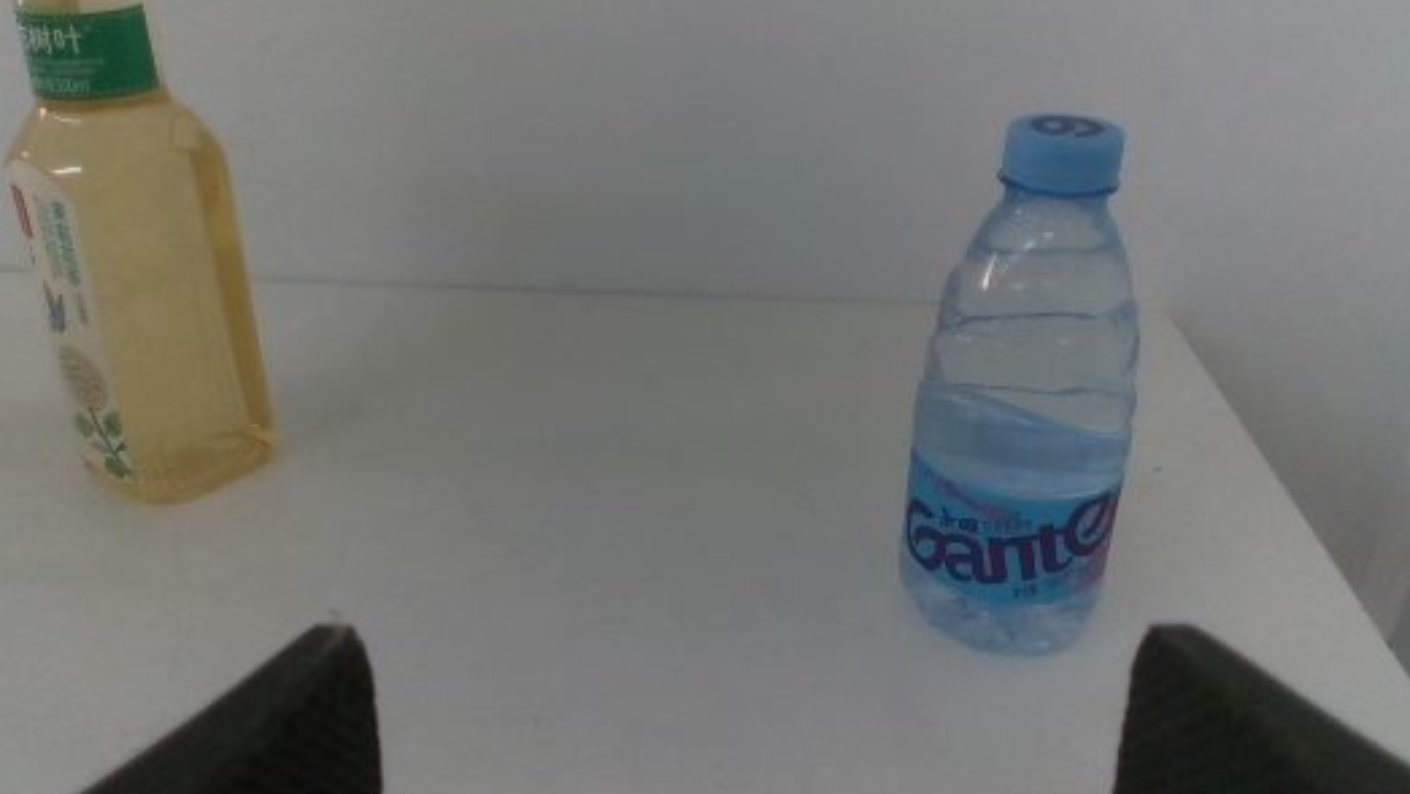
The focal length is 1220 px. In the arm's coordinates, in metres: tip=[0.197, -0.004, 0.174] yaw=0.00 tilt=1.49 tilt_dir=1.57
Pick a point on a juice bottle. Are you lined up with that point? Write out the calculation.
Juice bottle: pixel (128, 260)
Spot straight below the gripper: below the image
Gap right in the image ≈ -0.191 m
Gap up in the image ≈ 0.295 m
Image right, in the arm's axes = (cos(yaw), sin(yaw)) = (cos(0.00), sin(0.00)) = (1.000, 0.000)
Image up, in the arm's axes = (-sin(yaw), cos(yaw)) = (0.000, 1.000)
Move = gap right × image right + gap up × image up = -0.191 × (1.000, 0.000) + 0.295 × (0.000, 1.000) = (-0.191, 0.295) m
New position = tip + move = (0.197, -0.004) + (-0.191, 0.295) = (0.006, 0.291) m
Distance to move = √((-0.191)² + 0.295²) = 0.351 m
Lined up (within 0.02 m)? 0.351 ≥ 0.02, so no
